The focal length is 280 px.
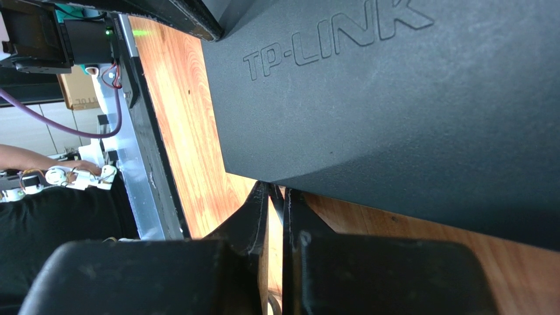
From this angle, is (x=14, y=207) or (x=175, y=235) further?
(x=14, y=207)

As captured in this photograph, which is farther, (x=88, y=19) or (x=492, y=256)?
(x=88, y=19)

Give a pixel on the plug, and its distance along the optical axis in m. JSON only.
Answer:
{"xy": [277, 198], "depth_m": 0.124}

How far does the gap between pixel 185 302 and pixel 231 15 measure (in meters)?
0.117

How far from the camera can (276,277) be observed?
194mm

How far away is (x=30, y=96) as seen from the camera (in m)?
3.610

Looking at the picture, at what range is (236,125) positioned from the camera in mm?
139

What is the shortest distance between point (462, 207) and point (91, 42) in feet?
1.599

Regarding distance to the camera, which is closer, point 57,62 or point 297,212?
point 297,212

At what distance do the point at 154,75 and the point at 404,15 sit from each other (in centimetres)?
32.8

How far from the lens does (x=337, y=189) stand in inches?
3.76

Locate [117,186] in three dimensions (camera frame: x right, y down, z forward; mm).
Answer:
(-510, 95, 900)

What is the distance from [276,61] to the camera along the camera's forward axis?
10.3 centimetres

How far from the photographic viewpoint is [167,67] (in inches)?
11.19

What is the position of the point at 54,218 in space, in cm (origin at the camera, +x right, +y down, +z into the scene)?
(-62.8, 17.4, 78.8)

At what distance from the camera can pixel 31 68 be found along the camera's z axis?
36.8cm

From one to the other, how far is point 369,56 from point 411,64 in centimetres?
1.2

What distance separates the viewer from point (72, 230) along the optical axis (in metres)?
0.789
